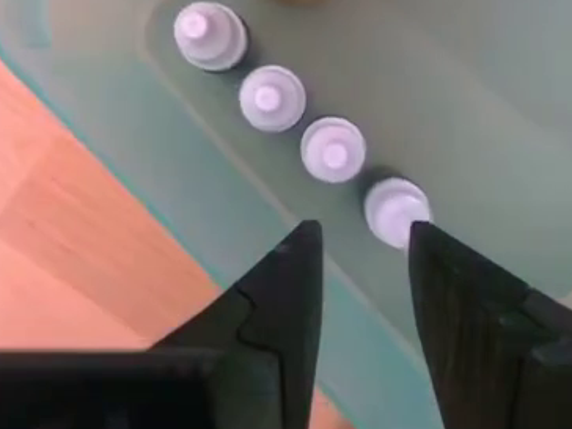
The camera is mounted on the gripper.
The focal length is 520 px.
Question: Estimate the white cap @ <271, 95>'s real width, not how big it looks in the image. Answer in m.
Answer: Probably around 0.018 meters.

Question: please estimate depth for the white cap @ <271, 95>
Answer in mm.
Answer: Estimated at 136 millimeters.

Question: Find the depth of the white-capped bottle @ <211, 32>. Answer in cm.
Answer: It's 13.9 centimeters away.

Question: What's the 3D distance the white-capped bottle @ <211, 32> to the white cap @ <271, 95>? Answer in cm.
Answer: Straight line: 2.4 centimeters.

